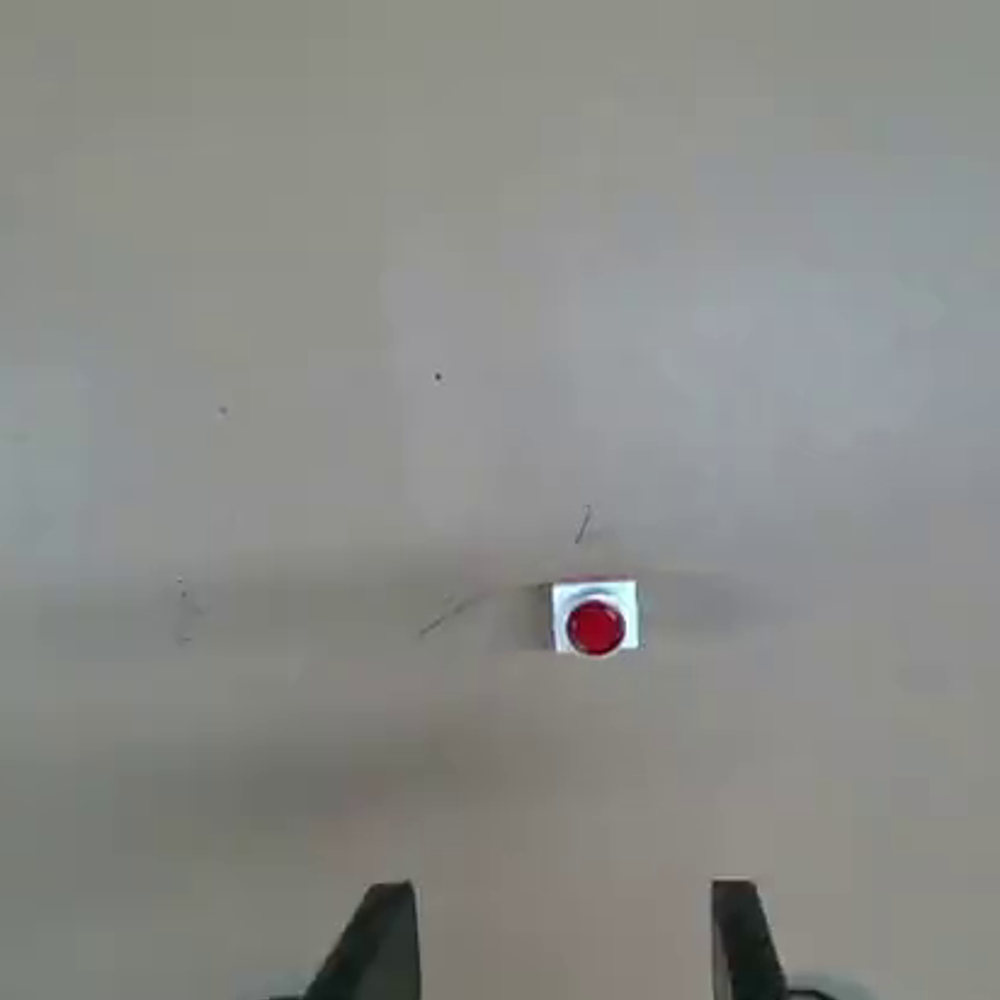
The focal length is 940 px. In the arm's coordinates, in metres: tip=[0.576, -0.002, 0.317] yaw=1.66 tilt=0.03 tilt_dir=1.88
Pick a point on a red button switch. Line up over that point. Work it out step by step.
Red button switch: at (595, 625)
Going straight down, the gripper lands at: (589, 654)
Error right in the picture ≈ 0.003 m
Error up in the picture ≈ 0.012 m
Picture right, in the arm's axes = (cos(yaw), sin(yaw)) = (cos(1.66), sin(1.66)) = (-0.089, 0.996)
Picture up, in the arm's axes = (-sin(yaw), cos(yaw)) = (-0.996, -0.089)
Move = error right × picture right + error up × picture up = 0.003 × (-0.089, 0.996) + 0.012 × (-0.996, -0.089) = (-0.012, 0.002) m
Target = tip + move = (0.576, -0.002) + (-0.012, 0.002) = (0.564, 0.000) m
Distance to move = √((-0.012)² + 0.002²) = 0.012 m
Lined up to begin with (within 0.02 m)? 0.012 < 0.02, so yes
